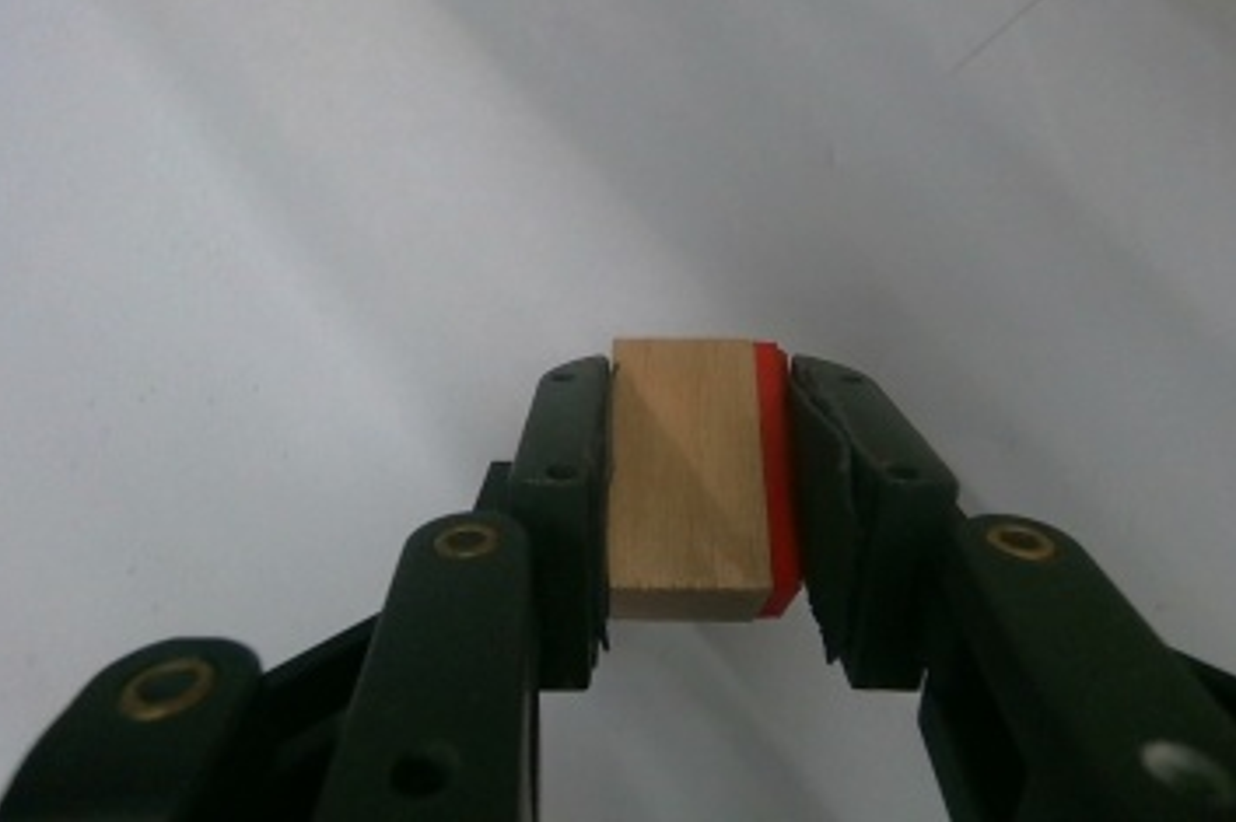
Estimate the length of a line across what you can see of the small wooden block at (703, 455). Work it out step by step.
True span ≈ 3.2 cm
Edges: (703, 341), (703, 620)
Apparent span = 620 − 341 = 279 px
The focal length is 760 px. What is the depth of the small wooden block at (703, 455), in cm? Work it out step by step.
Depth = focal length × true span ÷ apparent span = 760 × 3.2 ÷ 279 = 8.7 cm
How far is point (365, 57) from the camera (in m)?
0.148
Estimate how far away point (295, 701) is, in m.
0.062
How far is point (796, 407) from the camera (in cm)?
8.7
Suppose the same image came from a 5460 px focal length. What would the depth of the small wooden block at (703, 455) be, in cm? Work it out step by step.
Depth = focal length × true span ÷ apparent span = 5460 × 3.2 ÷ 279 = 62.6 cm
